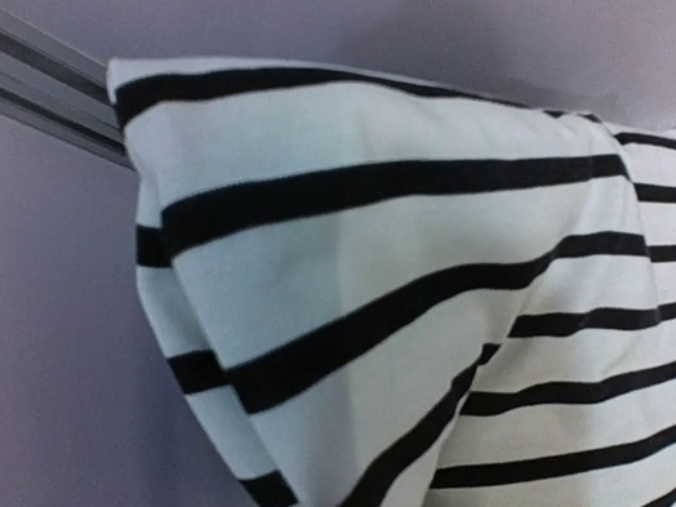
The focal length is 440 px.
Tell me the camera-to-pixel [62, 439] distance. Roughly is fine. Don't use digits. sixteen centimetres
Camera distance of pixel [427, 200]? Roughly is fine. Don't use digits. ten centimetres
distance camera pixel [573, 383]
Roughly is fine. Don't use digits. sixteen centimetres
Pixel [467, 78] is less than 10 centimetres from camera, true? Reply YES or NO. NO
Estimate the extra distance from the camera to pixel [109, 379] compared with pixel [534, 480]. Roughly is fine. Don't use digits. five centimetres
